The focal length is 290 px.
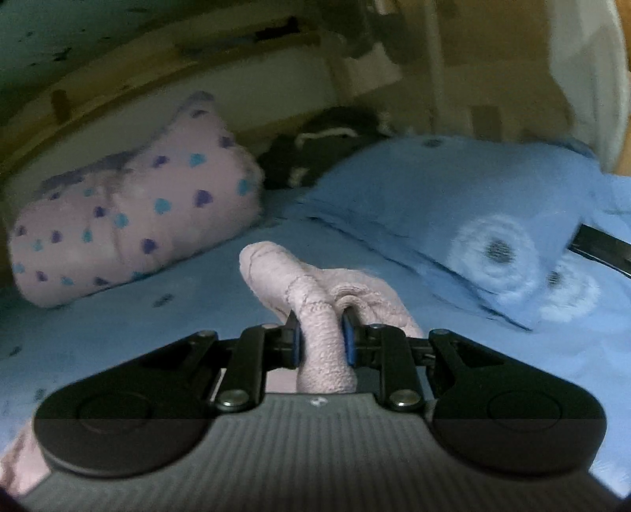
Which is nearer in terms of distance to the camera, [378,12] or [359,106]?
[378,12]

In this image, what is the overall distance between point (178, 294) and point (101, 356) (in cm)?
21.6

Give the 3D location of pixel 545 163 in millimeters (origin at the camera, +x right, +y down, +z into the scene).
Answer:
(389, -140, 381)

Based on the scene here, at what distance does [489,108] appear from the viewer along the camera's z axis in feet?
1.820

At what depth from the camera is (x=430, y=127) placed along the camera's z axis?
78.8 cm

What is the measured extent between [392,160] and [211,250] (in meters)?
0.490

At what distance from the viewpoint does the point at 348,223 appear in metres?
0.598

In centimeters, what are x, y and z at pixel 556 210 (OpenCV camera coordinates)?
(34.3, -4.9, 32.1)

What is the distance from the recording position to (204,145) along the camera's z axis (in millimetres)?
650

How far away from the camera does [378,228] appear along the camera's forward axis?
51.1cm

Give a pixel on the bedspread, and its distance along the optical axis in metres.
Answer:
(157, 315), 0.499 metres

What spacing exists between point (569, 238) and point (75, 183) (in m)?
1.167

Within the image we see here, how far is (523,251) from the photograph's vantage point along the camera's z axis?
0.293 m

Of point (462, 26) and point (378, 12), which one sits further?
point (378, 12)

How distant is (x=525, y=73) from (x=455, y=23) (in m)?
0.222

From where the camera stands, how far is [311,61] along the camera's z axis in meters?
1.191

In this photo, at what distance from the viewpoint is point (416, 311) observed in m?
0.332

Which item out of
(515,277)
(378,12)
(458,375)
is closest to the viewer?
(458,375)

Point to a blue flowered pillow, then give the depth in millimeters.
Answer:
[473, 220], 349 millimeters
